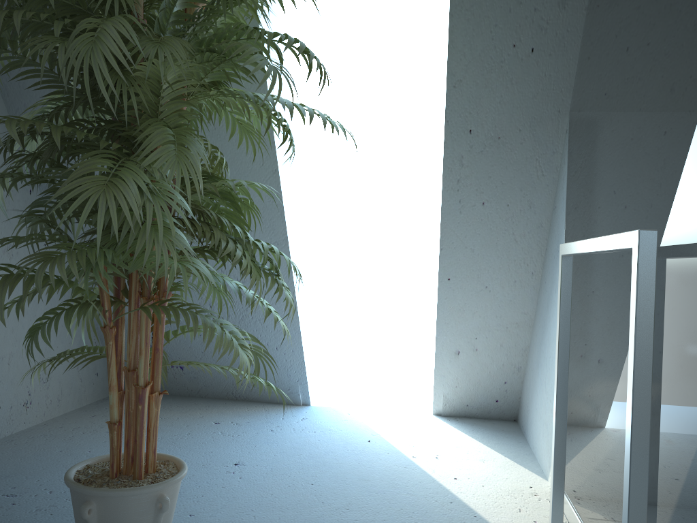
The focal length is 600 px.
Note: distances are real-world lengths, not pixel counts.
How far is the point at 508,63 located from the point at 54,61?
1.44m

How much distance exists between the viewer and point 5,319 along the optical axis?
2.53 m

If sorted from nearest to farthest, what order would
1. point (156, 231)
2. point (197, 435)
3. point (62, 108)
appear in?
point (156, 231)
point (62, 108)
point (197, 435)

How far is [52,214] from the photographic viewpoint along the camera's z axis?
154cm

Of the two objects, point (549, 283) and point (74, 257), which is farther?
point (549, 283)

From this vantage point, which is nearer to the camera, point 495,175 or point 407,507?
point 407,507

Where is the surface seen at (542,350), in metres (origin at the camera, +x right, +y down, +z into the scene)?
(0.81, 0.37, 2.51)

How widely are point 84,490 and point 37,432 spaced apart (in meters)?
1.50

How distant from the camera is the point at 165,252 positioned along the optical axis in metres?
1.09

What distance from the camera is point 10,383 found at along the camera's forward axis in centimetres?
257

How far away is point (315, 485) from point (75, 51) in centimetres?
164

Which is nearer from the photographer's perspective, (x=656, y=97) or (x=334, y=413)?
(x=656, y=97)

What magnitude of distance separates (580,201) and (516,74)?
52 centimetres

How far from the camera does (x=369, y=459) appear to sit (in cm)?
245

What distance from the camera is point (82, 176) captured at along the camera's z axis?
1.32m

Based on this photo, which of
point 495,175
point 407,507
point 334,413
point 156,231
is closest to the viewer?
point 156,231

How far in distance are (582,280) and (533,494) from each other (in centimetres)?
81

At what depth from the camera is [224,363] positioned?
3.22 meters

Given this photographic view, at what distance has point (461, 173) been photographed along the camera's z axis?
237cm

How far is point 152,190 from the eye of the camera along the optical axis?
3.84 ft

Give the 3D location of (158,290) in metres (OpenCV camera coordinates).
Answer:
(-0.47, 0.07, 1.50)

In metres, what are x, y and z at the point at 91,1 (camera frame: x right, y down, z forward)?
(-0.53, -0.53, 1.24)

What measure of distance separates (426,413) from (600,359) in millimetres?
1720
